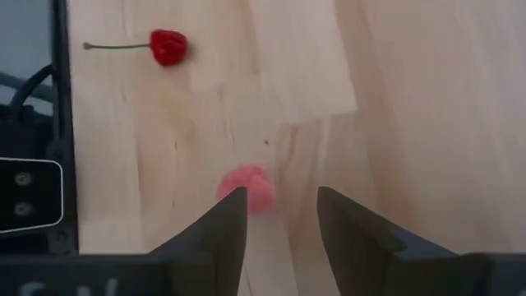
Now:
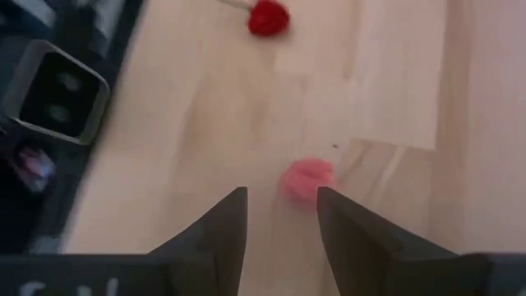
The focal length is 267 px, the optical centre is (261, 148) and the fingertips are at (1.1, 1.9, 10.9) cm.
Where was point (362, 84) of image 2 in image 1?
[271, 73]
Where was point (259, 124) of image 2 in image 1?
[195, 146]
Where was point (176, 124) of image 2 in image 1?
[129, 172]
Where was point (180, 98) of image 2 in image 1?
[125, 147]
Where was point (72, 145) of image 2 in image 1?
[55, 227]
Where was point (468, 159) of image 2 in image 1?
[393, 104]
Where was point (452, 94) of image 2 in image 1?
[357, 45]
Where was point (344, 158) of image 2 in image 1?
[278, 150]
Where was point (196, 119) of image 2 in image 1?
[144, 160]
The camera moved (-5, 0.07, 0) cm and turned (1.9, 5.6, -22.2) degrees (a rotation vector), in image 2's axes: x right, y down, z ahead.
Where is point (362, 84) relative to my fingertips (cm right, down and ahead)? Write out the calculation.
Match in image 1: (271, 73)
Lens distortion: small
Corrected for the turn = (271, 73) rotated by (-1.9, -5.6, 22.2) degrees = (271, 87)
Disparity in x = 271 - 362 = -91 px
Pixels from centre = 271 - 261 = 10 px
Depth = (focal length × move right - pixels from centre × move ahead) / disparity = (267 × (-5) - 10 × 0) / (-91) = (-1335 - 0) / (-91) = -1335 / (-91) = 14.7 cm
Right of the camera = (x - centre x) × depth / focal length = (362 - 261) × 14.7 / 267 = 5.6 cm
Down from the camera = (y - centre y) × depth / focal length = (84 - 148) × 14.7 / 267 = -3.5 cm
Offset = (right, down, depth) - fingertips = (5.6, -3.5, 14.7) - (1.1, 1.9, 10.9) = (4.5, -5.4, 3.8) cm
Would closing now pinch that exact spot? no
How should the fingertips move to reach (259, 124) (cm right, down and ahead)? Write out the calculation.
Match in image 1: (195, 146)
Lens distortion: small
Corrected for the turn = (195, 146) rotated by (-1.9, -5.6, 22.2) degrees = (171, 124)
Disparity in x = 171 - 259 = -88 px
Pixels from centre = 171 - 261 = -90 px
Depth = (focal length × move right - pixels from centre × move ahead) / disparity = (267 × (-5) - (-90) × 0) / (-88) = (-1335 - 0) / (-88) = -1335 / (-88) = 15.2 cm
Right of the camera = (x - centre x) × depth / focal length = (259 - 261) × 15.2 / 267 = -0.1 cm
Down from the camera = (y - centre y) × depth / focal length = (124 - 148) × 15.2 / 267 = -1.4 cm
Offset = (right, down, depth) - fingertips = (-0.1, -1.4, 15.2) - (1.1, 1.9, 10.9) = (-1.2, -3.3, 4.3) cm
Would closing now pinch that exact spot? no
